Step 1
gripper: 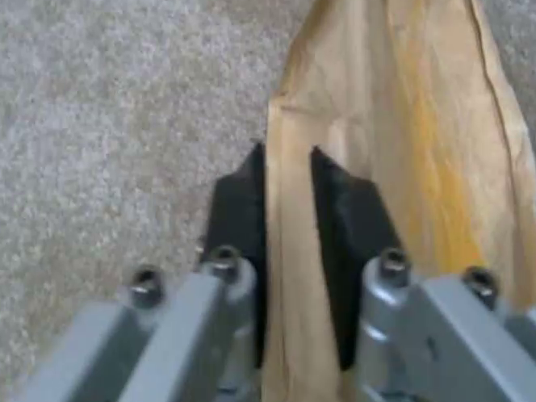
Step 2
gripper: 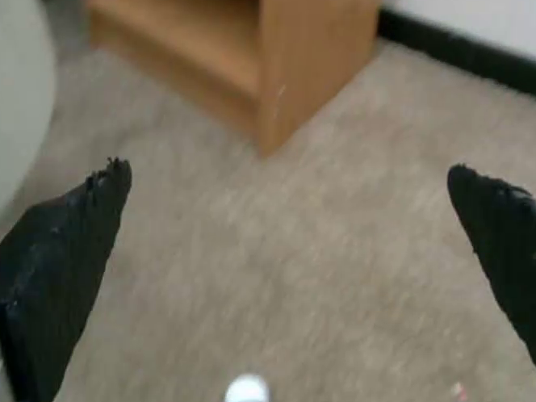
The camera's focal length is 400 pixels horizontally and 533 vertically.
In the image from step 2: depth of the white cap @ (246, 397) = 29cm
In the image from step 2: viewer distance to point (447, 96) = 61cm
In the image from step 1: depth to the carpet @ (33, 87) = 20cm
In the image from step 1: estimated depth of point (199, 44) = 21cm
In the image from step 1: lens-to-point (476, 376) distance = 6cm
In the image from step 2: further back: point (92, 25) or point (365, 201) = point (92, 25)
